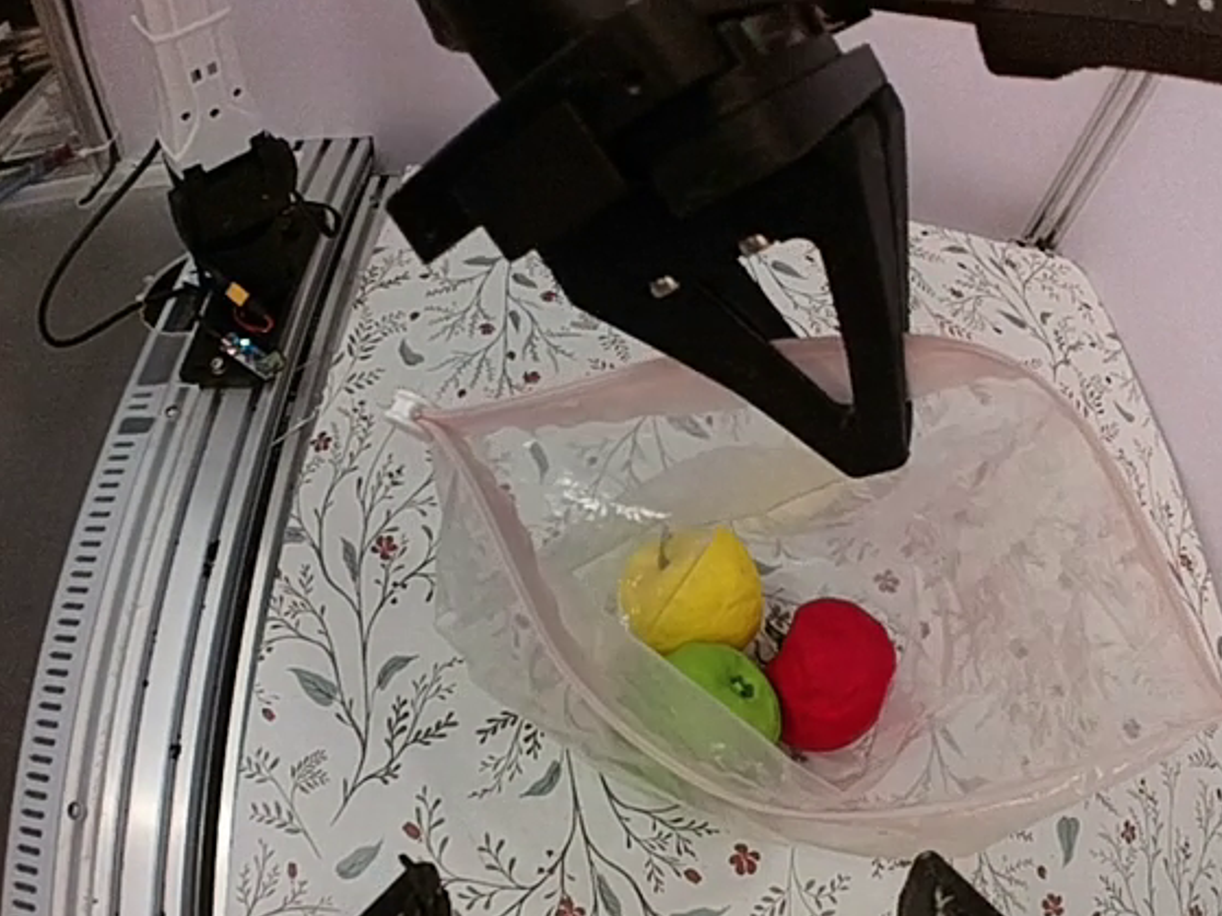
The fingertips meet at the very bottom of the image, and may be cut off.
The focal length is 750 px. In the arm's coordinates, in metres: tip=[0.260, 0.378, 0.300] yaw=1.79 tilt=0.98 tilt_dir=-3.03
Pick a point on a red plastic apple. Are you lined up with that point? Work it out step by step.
Red plastic apple: pixel (831, 672)
Spot straight below the gripper: (579, 907)
Gap right in the image ≈ 0.117 m
Gap up in the image ≈ 0.109 m
Image right, in the arm's axes = (cos(yaw), sin(yaw)) = (cos(1.79), sin(1.79)) = (-0.217, 0.976)
Image up, in the arm's axes = (-sin(yaw), cos(yaw)) = (-0.976, -0.217)
Move = gap right * image right + gap up * image up = 0.117 * (-0.217, 0.976) + 0.109 * (-0.976, -0.217) = (-0.132, 0.091) m
New position = tip + move = (0.260, 0.378) + (-0.132, 0.091) = (0.128, 0.469) m
Length of the move = sqrt((-0.132)^2 + 0.091^2) = 0.160 m
Lined up (within 0.02 m)? 0.160 >= 0.02, so no
